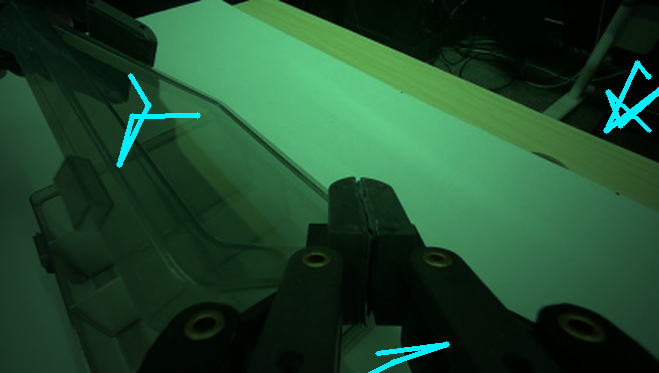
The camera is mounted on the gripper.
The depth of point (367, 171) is 27.4 cm.
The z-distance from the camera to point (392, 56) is 44.3 cm.
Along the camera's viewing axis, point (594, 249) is 21.7 cm out.
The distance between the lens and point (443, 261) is 6.9 cm.
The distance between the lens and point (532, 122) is 34.6 cm.
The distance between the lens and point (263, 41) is 44.0 cm.
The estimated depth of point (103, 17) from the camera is 19.3 cm.
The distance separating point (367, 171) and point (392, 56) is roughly 23.8 cm.
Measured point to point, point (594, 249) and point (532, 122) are 17.2 cm apart.
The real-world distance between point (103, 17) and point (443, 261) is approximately 22.7 cm.
